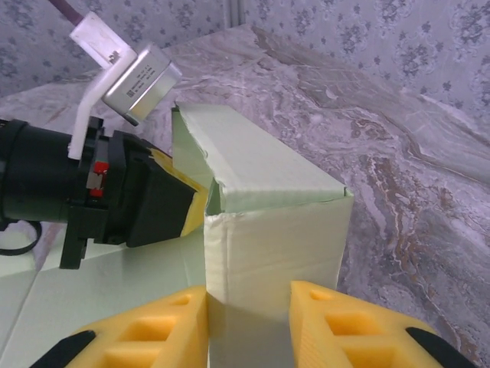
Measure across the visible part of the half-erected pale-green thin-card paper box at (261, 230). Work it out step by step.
Real size ≈ 4.2 cm
Edges: (204, 241), (350, 214)
Size in the image = sqrt((350 - 204)^2 + (241 - 214)^2) = 148 px
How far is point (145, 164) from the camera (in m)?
0.185
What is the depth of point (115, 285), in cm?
23.2
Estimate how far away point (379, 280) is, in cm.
24.1
